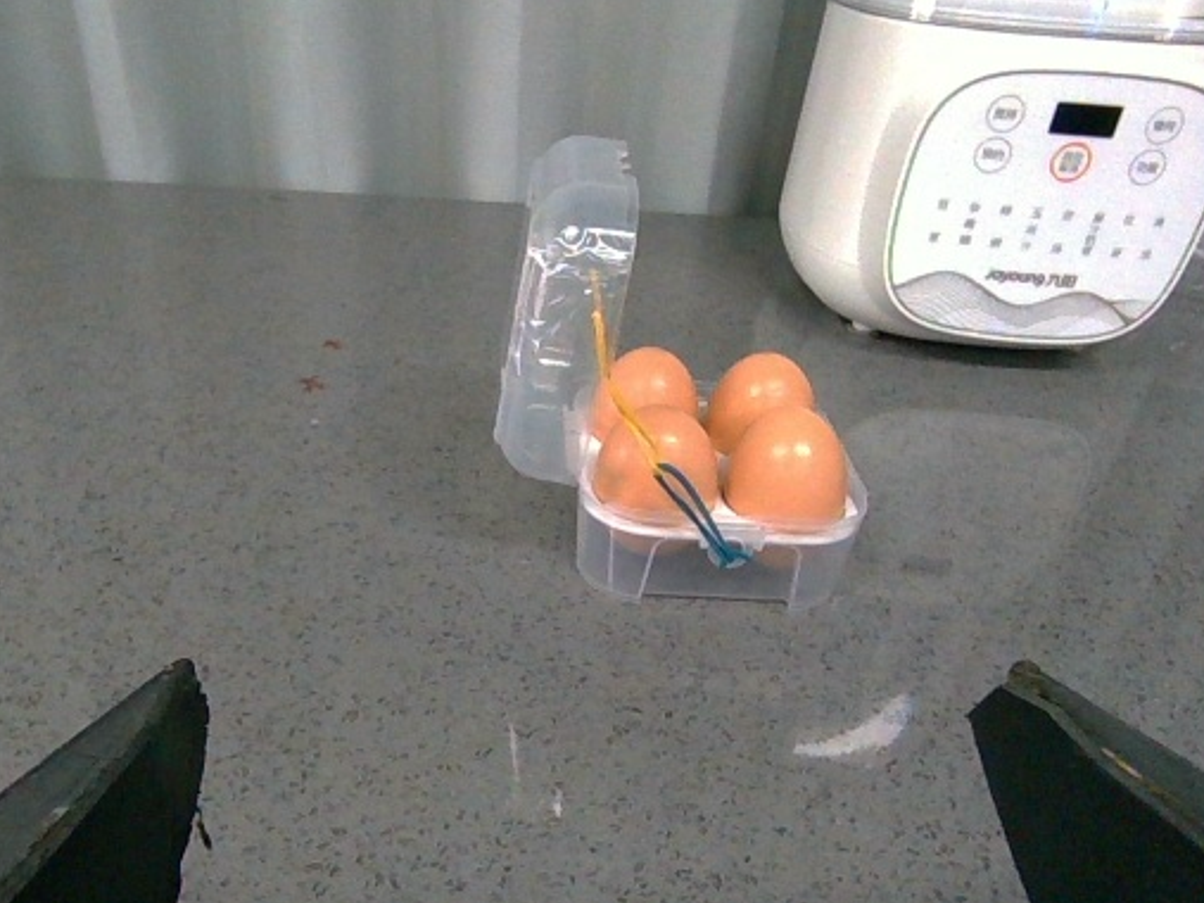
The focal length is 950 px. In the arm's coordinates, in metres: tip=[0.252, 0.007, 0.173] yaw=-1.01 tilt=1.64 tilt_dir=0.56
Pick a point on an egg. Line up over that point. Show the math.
Egg: at (763, 381)
Where the gripper would land: below the image
Offset right in the image ≈ 0.090 m
Offset up in the image ≈ 0.254 m
Image right, in the arm's axes = (cos(yaw), sin(yaw)) = (cos(-1.01), sin(-1.01)) = (0.532, -0.847)
Image up, in the arm's axes = (-sin(yaw), cos(yaw)) = (0.847, 0.532)
Move = offset right × image right + offset up × image up = 0.090 × (0.532, -0.847) + 0.254 × (0.847, 0.532) = (0.263, 0.059) m
New position = tip + move = (0.252, 0.007) + (0.263, 0.059) = (0.515, 0.066) m
Length of the move = √(0.263² + 0.059²) = 0.270 m
Lined up before moving (within 0.02 m)? 0.270 ≥ 0.02, so no
